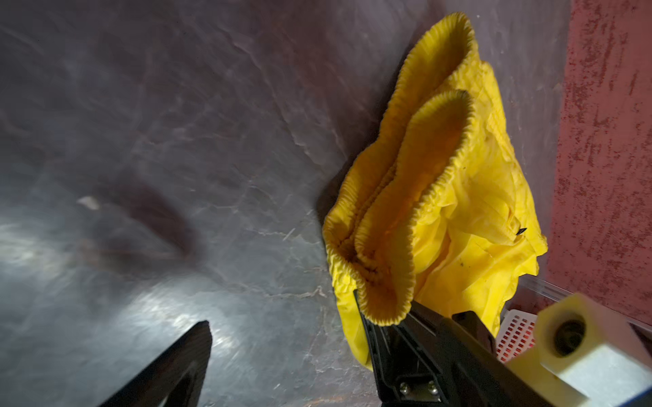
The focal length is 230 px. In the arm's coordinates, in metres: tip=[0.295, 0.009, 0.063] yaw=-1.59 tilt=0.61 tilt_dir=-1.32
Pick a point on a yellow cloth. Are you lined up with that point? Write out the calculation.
Yellow cloth: pixel (465, 197)
Going straight down, the gripper lands at: (269, 267)
Gap right in the picture ≈ 0.146 m
Gap up in the picture ≈ 0.026 m
Picture right, in the arm's axes = (cos(yaw), sin(yaw)) = (cos(-1.59), sin(-1.59)) = (-0.019, -1.000)
Picture up, in the arm's axes = (-sin(yaw), cos(yaw)) = (1.000, -0.019)
Move = gap right · picture right + gap up · picture up = 0.146 · (-0.019, -1.000) + 0.026 · (1.000, -0.019) = (0.023, -0.146) m
Goal = tip + move = (0.295, 0.009) + (0.023, -0.146) = (0.318, -0.137) m
Distance to move = √(0.023² + (-0.146)²) = 0.148 m
Lined up (within 0.02 m)? 0.148 ≥ 0.02, so no
